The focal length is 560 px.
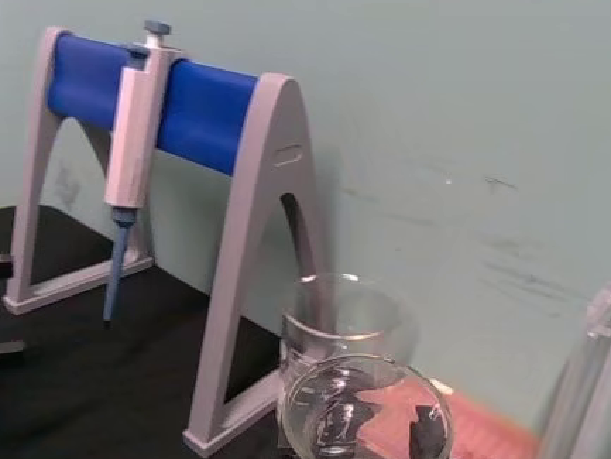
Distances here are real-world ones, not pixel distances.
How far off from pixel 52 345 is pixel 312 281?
0.266 metres

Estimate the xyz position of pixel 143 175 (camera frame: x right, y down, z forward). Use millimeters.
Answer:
(-122, -40, 429)

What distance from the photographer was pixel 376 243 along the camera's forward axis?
46.0 cm

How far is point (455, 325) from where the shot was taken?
1.402 ft

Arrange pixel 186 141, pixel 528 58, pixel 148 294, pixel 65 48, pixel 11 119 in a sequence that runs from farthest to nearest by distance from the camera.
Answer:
pixel 11 119, pixel 148 294, pixel 65 48, pixel 186 141, pixel 528 58

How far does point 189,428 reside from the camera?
0.425 meters

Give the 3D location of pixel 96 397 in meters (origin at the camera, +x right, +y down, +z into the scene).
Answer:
(-0.175, 0.141, 0.468)

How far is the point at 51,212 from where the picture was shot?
818mm

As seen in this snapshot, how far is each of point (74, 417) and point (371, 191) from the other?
0.981 ft

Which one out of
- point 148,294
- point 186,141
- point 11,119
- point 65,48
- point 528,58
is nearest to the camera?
point 528,58

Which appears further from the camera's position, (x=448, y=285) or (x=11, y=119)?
(x=11, y=119)

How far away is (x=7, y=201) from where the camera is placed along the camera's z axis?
37.80 inches

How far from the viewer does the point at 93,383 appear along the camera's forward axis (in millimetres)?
485

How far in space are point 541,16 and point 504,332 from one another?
0.216m

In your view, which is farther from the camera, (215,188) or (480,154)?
(215,188)

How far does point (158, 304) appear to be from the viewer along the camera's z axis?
610 millimetres

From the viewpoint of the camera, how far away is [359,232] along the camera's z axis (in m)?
0.469

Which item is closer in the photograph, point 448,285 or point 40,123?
point 448,285

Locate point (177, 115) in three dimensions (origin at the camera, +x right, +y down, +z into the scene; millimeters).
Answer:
(-95, -85, 422)

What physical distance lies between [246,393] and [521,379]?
8.71 inches

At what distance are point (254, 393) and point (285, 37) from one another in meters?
0.297

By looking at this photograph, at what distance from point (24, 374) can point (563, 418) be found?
1.448ft

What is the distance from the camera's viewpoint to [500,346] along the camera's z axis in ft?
1.328
